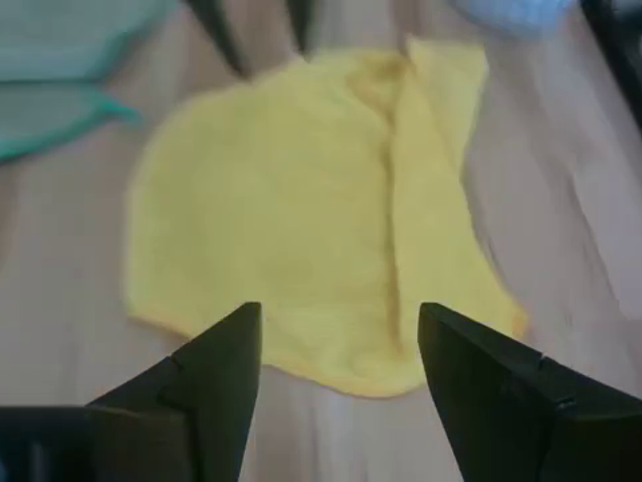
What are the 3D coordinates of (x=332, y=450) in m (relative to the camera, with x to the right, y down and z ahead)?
(0.006, 0.110, 0.227)

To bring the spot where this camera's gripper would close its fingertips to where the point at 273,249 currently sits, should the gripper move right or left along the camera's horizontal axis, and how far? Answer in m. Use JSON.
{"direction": "left", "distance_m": 0.035}

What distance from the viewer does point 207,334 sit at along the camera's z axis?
0.09 meters

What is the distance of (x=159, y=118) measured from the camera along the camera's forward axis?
28.3 cm

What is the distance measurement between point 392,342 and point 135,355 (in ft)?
0.47

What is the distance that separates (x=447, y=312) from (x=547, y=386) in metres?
0.04

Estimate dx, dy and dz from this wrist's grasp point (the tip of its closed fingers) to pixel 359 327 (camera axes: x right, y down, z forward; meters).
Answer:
(0.017, 0.032, 0.149)

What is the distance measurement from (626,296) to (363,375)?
0.693 feet

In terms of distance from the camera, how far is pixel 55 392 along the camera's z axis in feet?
0.67

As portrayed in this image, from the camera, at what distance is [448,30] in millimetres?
398

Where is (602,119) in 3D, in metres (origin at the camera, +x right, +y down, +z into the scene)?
(0.251, -0.108, 0.398)

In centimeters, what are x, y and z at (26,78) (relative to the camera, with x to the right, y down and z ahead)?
(-18.6, -10.3, 26.3)

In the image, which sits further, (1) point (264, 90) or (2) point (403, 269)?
(1) point (264, 90)

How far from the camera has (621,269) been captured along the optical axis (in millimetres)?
329

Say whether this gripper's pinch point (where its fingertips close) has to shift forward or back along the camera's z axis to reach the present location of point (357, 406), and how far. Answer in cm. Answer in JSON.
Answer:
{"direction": "forward", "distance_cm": 13.0}

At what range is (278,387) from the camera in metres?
0.23

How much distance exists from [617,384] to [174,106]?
0.34 meters

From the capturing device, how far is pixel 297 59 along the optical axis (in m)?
0.34

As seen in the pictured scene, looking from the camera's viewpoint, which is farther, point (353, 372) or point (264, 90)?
point (264, 90)

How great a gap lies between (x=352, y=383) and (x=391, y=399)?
0.02 m

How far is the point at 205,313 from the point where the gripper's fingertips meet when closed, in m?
0.15

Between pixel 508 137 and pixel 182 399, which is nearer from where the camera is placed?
pixel 182 399

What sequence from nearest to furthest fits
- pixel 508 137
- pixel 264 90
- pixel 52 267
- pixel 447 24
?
pixel 52 267 → pixel 264 90 → pixel 508 137 → pixel 447 24

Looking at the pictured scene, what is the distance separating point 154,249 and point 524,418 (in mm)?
221

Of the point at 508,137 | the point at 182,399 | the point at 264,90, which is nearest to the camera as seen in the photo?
the point at 182,399

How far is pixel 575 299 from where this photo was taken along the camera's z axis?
1.009 feet

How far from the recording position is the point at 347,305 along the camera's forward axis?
0.26m
